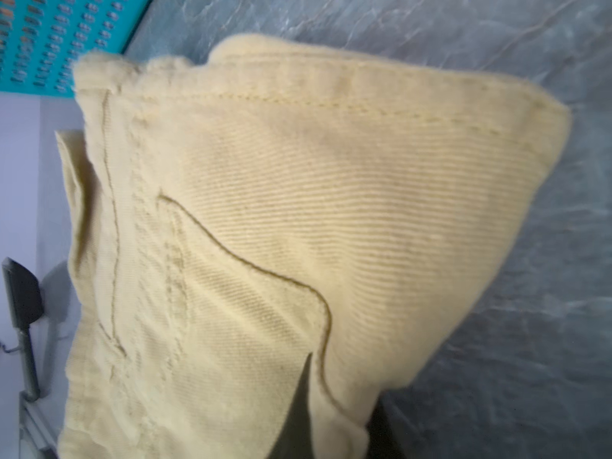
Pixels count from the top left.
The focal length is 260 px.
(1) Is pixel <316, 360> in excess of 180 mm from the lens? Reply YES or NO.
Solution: NO
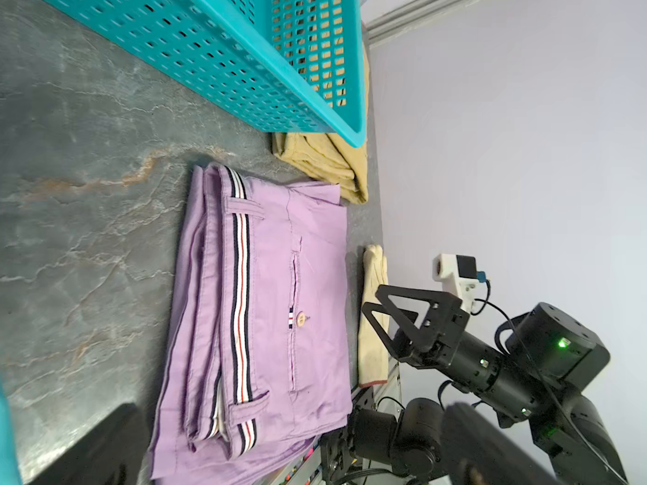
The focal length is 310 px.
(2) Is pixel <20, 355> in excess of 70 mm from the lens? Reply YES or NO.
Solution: YES
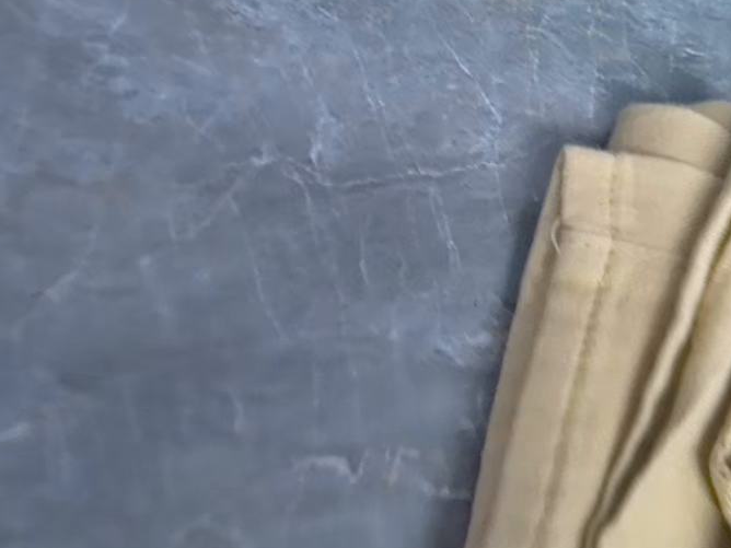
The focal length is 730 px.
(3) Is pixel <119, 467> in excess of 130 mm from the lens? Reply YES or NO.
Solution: YES
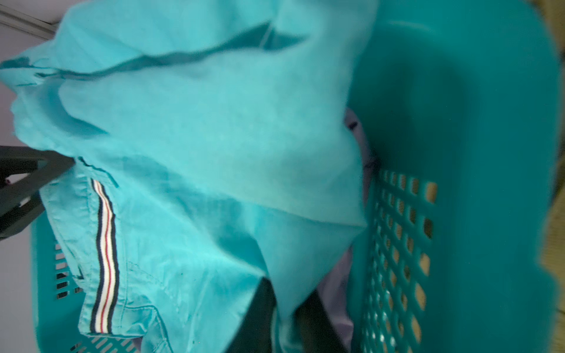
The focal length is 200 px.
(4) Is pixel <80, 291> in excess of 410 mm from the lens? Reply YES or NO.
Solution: NO
